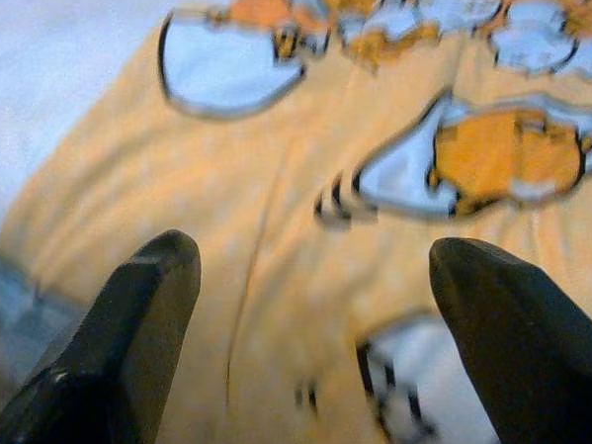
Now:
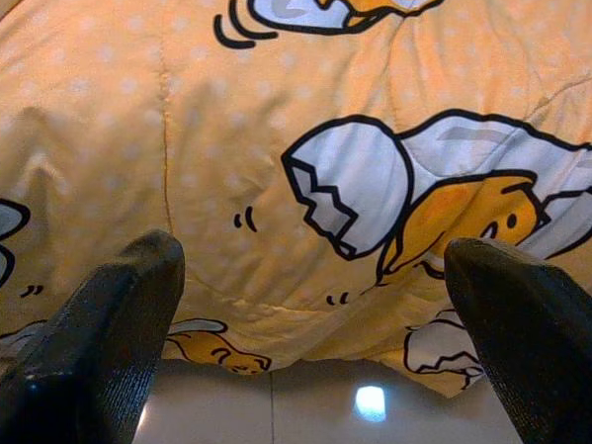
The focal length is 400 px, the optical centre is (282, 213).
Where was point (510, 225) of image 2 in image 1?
out of view
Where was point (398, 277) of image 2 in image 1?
out of view
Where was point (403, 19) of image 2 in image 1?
[520, 208]
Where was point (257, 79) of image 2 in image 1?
[345, 257]
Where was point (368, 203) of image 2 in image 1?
[458, 421]
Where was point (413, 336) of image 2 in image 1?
out of view
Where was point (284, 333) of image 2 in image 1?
out of view
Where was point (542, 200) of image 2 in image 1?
out of view
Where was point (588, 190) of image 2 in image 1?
out of view
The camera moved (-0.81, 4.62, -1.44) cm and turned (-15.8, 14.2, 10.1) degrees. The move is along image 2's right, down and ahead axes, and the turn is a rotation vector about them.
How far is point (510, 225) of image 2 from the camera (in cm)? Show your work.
Same point in image 1: out of view, so can't triangulate
Estimated depth ≈ 33.8 cm
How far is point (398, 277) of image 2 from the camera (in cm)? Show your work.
Same point in image 1: out of view, so can't triangulate
Estimated depth ≈ 36.4 cm
